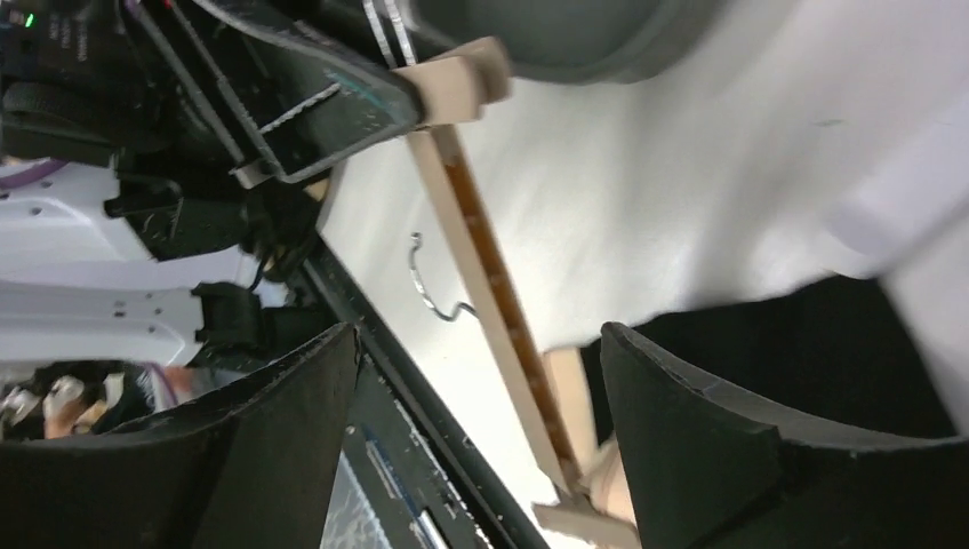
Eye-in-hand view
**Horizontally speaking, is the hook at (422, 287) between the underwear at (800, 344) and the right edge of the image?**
No.

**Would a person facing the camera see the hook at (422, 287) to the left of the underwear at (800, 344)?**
No.

